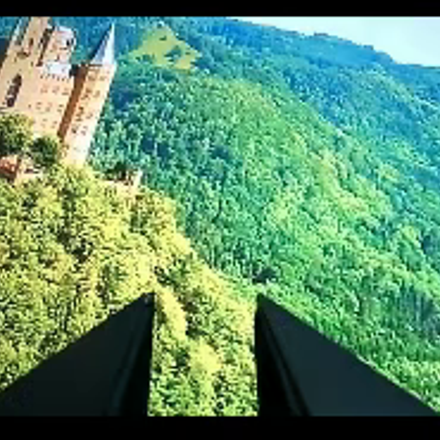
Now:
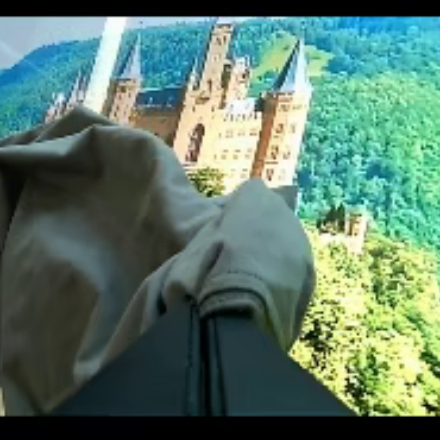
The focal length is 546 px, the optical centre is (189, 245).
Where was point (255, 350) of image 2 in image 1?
on the gripper
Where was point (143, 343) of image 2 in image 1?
on the gripper
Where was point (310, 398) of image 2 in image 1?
on the gripper
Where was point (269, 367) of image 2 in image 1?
on the gripper
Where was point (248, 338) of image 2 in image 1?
on the gripper
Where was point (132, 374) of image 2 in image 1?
on the gripper
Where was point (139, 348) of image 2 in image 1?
on the gripper
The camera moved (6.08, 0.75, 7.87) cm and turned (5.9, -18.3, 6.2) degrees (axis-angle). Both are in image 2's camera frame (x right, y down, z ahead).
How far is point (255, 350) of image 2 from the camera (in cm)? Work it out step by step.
Match in image 1: it moves with the camera, so can't triangulate
Depth by eye ≈ 12.2 cm
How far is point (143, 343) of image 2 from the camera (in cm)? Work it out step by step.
Match in image 1: it moves with the camera, so can't triangulate
Depth by eye ≈ 12.8 cm
